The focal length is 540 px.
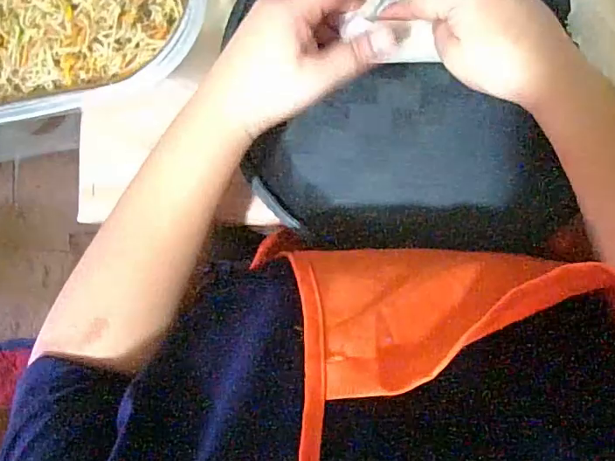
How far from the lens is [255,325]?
323mm

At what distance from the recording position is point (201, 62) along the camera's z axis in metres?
0.40

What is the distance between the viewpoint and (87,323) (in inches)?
11.77

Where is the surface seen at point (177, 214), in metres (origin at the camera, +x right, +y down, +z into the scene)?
(-0.077, -0.010, 0.314)

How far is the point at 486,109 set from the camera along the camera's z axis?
1.218 feet

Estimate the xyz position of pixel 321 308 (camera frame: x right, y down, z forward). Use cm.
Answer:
(0.7, 4.0, 27.5)

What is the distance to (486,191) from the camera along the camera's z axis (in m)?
0.38

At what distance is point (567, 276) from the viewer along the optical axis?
22.6cm

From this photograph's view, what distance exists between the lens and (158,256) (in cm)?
30.8

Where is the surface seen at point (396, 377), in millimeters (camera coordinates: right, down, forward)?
(39, 66, 235)

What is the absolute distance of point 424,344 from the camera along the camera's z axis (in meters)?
0.25

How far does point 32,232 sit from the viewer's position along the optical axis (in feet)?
3.82
